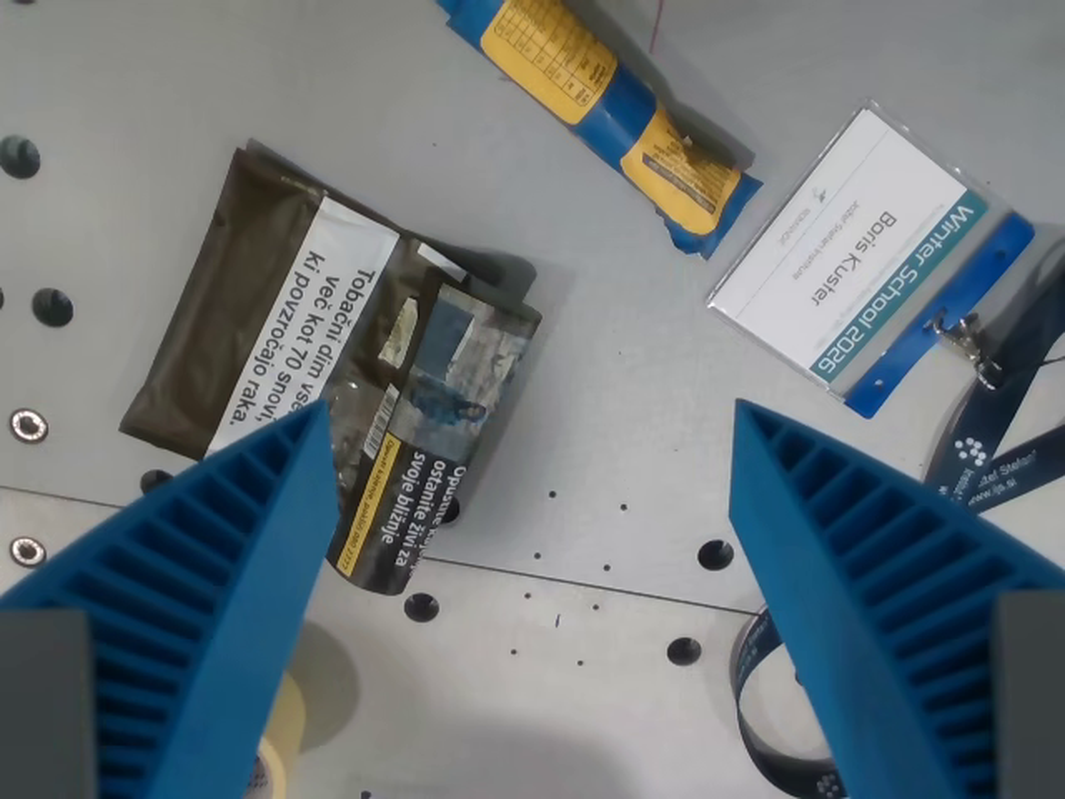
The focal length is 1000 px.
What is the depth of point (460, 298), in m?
0.431
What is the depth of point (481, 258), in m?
0.445
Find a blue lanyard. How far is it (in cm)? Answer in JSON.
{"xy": [1004, 397], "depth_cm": 46.1}
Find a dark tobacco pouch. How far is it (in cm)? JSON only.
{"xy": [333, 383], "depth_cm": 46.9}
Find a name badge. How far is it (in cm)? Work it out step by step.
Position in the image: (849, 242)
Opposite edges: (792, 363), (949, 167)
Span in the image = sqrt((949 - 792)^2 + (363 - 167)^2) = 251 px
True span: about 10.5 cm
Distance from the camera = focal length * true span / span in the image = 1000 * 10.5 / 251 = 41.8 cm
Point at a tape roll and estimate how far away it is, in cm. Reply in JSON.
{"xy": [292, 724], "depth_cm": 51.9}
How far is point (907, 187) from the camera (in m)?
0.431
